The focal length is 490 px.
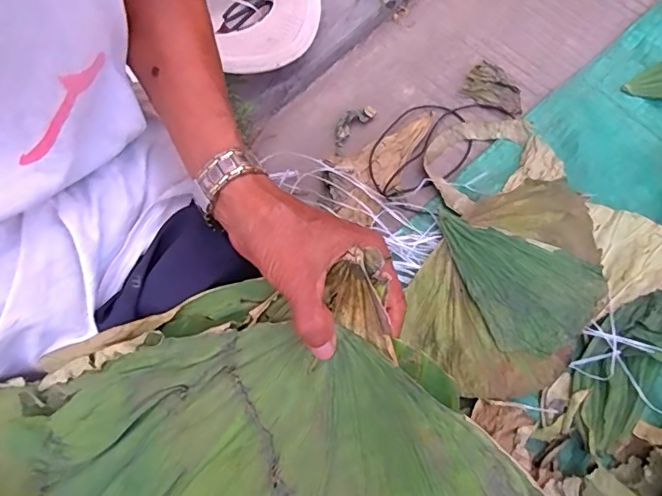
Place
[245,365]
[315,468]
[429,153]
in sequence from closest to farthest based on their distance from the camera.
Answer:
1. [315,468]
2. [245,365]
3. [429,153]

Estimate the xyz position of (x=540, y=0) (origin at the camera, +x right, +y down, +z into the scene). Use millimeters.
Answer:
(399, -472, 920)

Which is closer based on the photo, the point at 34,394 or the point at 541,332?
the point at 34,394

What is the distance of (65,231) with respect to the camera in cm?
31.3

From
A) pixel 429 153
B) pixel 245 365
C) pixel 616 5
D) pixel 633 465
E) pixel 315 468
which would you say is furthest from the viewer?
pixel 616 5

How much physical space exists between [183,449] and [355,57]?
0.764 m

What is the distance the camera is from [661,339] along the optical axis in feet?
2.072

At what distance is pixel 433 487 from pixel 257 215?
166mm

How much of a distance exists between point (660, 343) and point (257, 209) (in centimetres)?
61.2

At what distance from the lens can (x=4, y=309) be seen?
294mm

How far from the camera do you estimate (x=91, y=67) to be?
267 mm

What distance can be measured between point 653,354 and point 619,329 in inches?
1.98

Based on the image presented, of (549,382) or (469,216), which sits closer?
(549,382)

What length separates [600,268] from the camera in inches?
26.95

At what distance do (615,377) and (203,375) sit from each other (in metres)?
0.581

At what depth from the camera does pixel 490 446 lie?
0.244 metres

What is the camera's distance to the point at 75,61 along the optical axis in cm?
25.4

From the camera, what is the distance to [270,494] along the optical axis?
256 millimetres

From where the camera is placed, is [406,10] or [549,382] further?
[406,10]

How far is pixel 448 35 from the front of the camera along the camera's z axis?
0.890 m

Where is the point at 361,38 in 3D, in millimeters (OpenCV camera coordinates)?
(56, -379, 884)

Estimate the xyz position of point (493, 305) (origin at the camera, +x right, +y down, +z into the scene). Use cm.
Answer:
(23.3, 8.2, 69.4)

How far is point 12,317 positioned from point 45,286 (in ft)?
0.078
